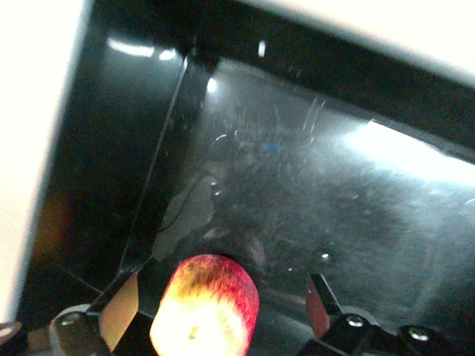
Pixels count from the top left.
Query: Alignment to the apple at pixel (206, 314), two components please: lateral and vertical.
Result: Translate 0.9cm left and 1.4cm down.
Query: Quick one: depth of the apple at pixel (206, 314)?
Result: It's roughly 16.3cm from the lens.
